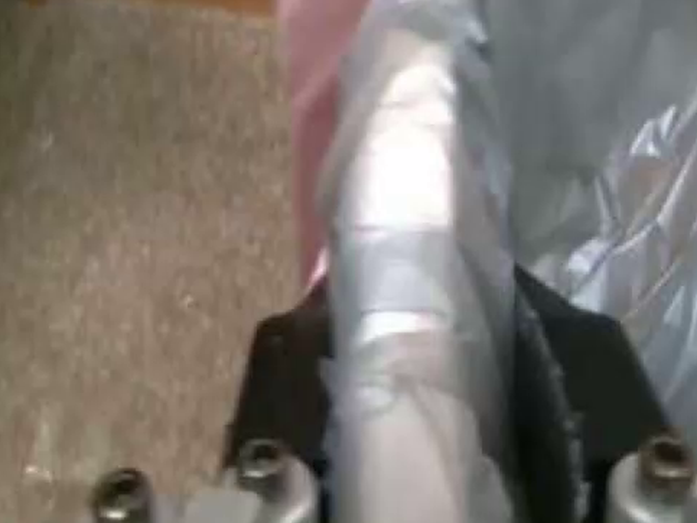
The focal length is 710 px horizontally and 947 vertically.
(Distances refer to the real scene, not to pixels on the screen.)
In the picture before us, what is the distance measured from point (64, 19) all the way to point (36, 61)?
0.094 ft

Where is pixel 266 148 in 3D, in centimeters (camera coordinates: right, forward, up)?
(-4.8, 42.4, 5.0)

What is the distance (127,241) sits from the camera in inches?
15.59

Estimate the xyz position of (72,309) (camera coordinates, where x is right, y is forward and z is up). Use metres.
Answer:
(-0.147, 0.379, -0.020)

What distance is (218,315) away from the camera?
381 mm

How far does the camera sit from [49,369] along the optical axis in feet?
1.20

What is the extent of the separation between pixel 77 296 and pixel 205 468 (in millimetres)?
103

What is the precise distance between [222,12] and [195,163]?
0.295 feet

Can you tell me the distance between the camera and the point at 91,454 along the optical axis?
0.35m

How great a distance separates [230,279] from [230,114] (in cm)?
8.6

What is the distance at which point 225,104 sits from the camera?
0.43m

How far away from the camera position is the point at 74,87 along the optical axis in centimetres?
43.4

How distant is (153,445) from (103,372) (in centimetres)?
4.2

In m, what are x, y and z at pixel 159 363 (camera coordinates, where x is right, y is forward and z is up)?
(-0.099, 0.370, -0.040)

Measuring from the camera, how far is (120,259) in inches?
15.40

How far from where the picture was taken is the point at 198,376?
1.208ft

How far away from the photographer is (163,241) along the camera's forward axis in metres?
0.40

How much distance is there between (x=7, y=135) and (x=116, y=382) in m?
0.14
